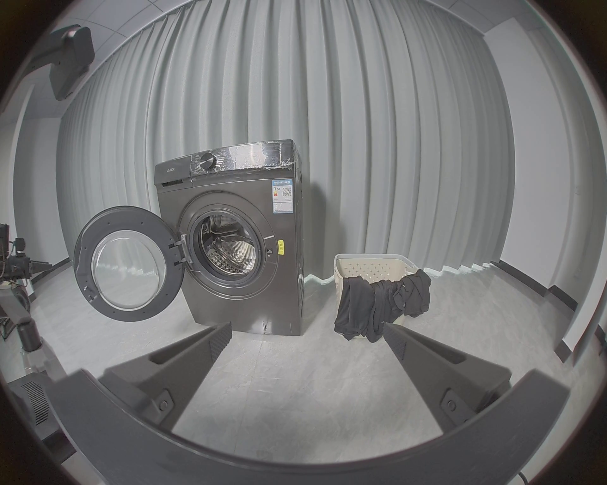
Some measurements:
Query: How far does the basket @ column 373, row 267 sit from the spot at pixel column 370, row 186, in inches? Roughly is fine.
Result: 22 inches
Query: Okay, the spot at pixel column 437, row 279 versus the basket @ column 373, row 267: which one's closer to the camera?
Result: the basket @ column 373, row 267
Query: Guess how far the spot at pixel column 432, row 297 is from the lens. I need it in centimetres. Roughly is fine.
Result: 93 centimetres
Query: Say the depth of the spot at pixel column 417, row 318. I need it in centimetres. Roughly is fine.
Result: 78 centimetres
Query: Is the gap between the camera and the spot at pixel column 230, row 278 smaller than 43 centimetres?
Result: no
